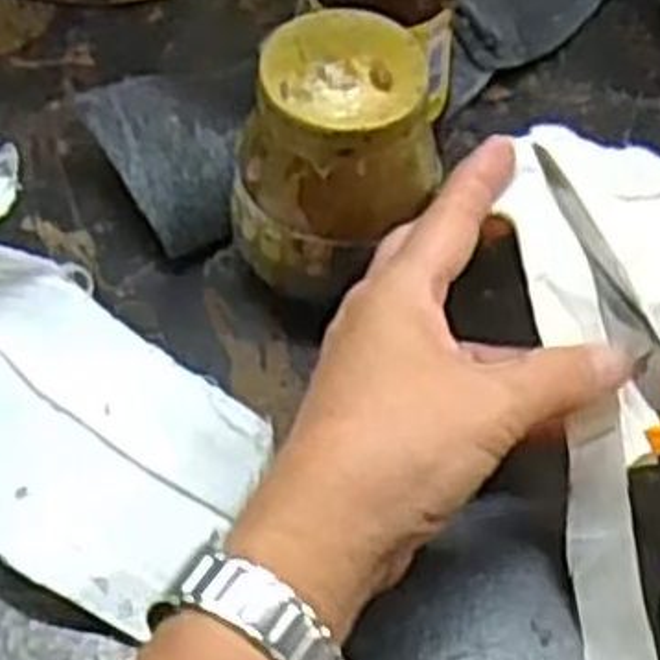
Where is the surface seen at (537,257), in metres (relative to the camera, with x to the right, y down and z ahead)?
(0.064, -0.022, 0.406)

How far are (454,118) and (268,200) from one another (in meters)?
0.12

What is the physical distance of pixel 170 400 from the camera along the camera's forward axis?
0.44 meters

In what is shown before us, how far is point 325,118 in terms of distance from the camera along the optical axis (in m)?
0.41

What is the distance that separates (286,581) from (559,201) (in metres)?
0.17

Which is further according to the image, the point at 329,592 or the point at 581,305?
the point at 581,305

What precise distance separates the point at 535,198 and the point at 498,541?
11.2cm

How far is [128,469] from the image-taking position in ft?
1.42

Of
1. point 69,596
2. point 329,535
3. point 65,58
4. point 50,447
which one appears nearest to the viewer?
point 329,535

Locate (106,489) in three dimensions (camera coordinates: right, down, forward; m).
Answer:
(-0.075, 0.053, 0.426)

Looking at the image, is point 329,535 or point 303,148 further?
point 303,148

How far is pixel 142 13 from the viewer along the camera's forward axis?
0.56 meters

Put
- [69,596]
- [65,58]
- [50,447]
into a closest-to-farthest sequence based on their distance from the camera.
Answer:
[69,596] < [50,447] < [65,58]

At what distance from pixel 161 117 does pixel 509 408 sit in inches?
8.07

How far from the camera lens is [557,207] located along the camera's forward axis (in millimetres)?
416

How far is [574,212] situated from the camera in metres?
0.41

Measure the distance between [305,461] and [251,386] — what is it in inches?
4.94

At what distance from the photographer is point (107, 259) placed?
0.48m

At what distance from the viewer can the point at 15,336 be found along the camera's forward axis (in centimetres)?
45.3

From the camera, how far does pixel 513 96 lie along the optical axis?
54.4 cm

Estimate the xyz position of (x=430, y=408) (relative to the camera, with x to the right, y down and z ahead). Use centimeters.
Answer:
(2.7, 2.1, 34.1)

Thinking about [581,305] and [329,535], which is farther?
[581,305]

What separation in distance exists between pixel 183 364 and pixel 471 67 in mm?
182
